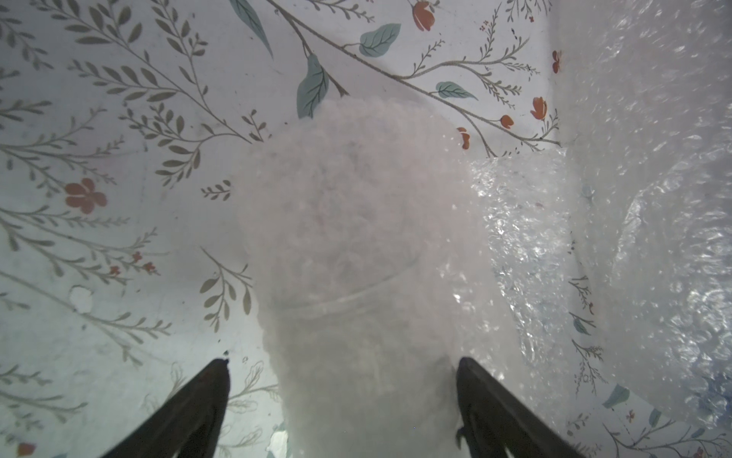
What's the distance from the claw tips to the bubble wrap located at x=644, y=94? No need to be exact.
8 inches from the fingertips.
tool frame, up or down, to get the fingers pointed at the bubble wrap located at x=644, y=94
Shift up.
